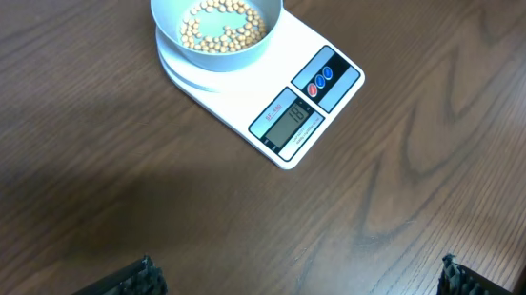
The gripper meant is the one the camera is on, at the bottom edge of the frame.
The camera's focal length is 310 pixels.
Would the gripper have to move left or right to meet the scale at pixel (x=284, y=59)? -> Left, judging by the image.
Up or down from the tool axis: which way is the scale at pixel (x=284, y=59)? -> It's up.
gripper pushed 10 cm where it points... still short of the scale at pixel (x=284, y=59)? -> Yep.
